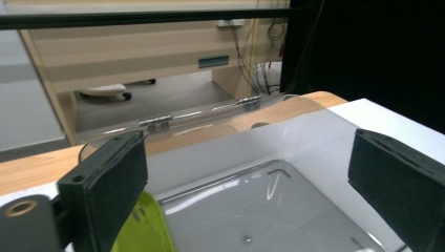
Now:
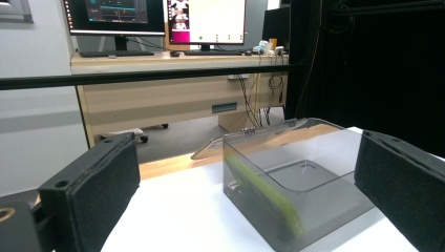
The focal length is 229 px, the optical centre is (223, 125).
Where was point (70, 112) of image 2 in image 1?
[19, 66]
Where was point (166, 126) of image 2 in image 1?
[153, 81]
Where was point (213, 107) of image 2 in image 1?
[200, 61]
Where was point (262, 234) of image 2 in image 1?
out of view
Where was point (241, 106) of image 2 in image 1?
[234, 60]
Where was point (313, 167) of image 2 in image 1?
[288, 176]
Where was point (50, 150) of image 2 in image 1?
[4, 110]
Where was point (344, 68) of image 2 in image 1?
[362, 15]
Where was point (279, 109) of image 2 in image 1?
[280, 65]
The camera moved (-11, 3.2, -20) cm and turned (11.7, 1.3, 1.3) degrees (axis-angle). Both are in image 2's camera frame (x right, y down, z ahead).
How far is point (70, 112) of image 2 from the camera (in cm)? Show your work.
In image 1: (19, 66)
Lens distortion: small
Corrected for the turn = (19, 66) rotated by (-11.7, -1.3, -1.3) degrees = (15, 118)
Disparity in x = 15 - 70 = -55 px
Pixels from centre = 15 - 223 = -208 px
Depth = (focal length * move right - pixels from centre * move ahead) / disparity = (229 * (-11) - (-208) * (-20)) / (-55) = (-2519 - 4160) / (-55) = -6679 / (-55) = 121.4 cm
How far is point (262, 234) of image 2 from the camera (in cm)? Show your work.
In image 1: out of view, so can't triangulate
Depth ≈ 30.5 cm
